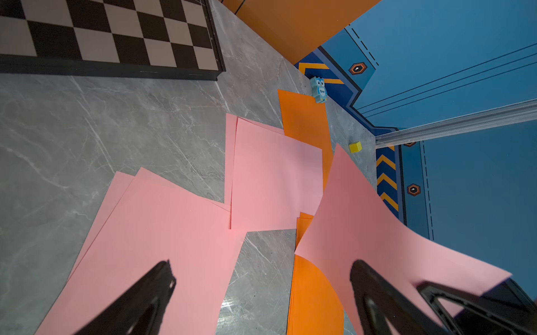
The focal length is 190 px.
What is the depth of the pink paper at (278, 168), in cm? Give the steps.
Real span ~ 20.9 cm
Edges: (275, 229), (280, 134)
Span in the image = sqrt((280 - 275)**2 + (229 - 134)**2) = 95 px
Depth = focal length * real span / span in the image = 190 * 20.9 / 95 = 41.8 cm
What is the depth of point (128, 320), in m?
0.064
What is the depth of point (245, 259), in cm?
36.0
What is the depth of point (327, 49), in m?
0.492
